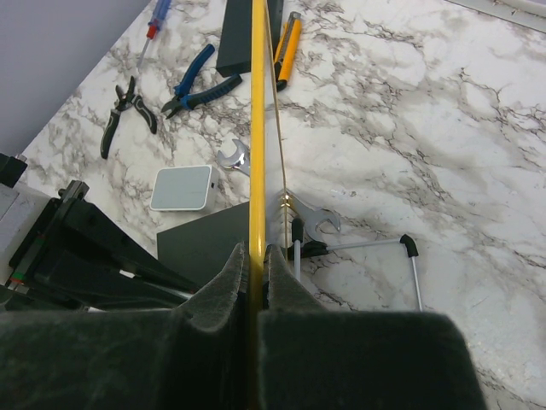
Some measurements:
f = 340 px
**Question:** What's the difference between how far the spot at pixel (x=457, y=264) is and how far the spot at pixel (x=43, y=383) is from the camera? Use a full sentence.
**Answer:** Along the depth axis, the spot at pixel (x=457, y=264) lies beyond the spot at pixel (x=43, y=383) by 12.6 inches.

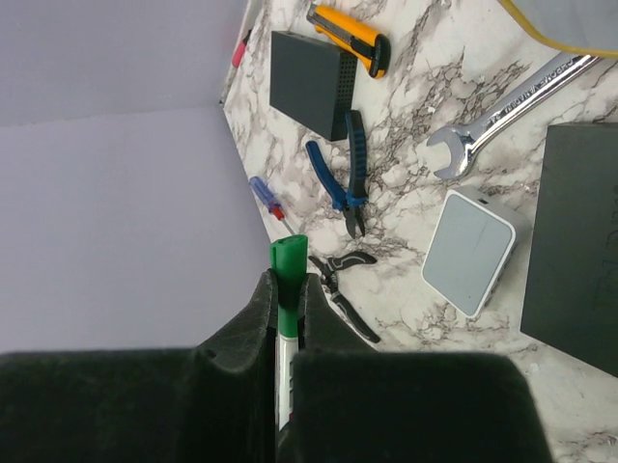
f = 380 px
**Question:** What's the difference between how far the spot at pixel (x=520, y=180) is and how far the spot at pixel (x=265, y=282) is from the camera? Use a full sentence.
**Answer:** Along the depth axis, the spot at pixel (x=520, y=180) lies beyond the spot at pixel (x=265, y=282) by 6.4 inches.

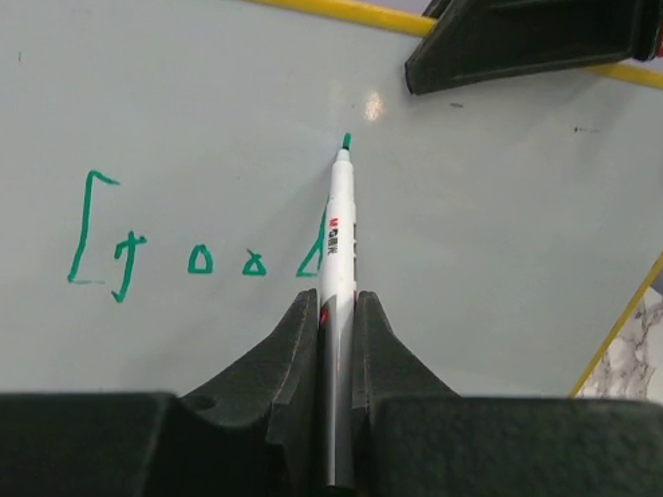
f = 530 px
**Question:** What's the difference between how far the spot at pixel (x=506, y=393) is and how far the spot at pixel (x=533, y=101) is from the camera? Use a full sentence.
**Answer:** Along the depth axis, the spot at pixel (x=506, y=393) lies beyond the spot at pixel (x=533, y=101) by 4.9 inches.

